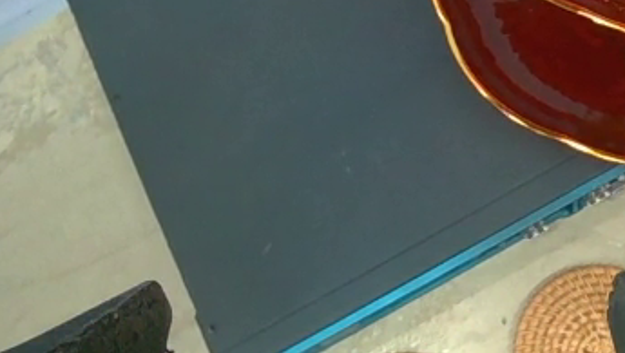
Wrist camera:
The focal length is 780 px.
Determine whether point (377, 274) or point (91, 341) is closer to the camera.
point (91, 341)

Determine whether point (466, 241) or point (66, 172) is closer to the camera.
point (466, 241)

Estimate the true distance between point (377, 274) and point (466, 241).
approximately 2.0 inches

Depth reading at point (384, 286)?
approximately 16.3 inches

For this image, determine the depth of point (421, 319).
approximately 17.6 inches

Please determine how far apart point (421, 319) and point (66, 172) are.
approximately 10.1 inches

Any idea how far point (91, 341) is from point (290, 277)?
approximately 12.4 inches

